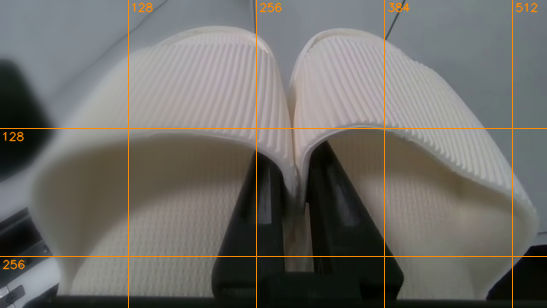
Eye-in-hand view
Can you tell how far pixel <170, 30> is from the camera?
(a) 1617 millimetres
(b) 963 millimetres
b
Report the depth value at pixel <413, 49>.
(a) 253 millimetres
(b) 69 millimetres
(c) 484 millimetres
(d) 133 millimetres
c
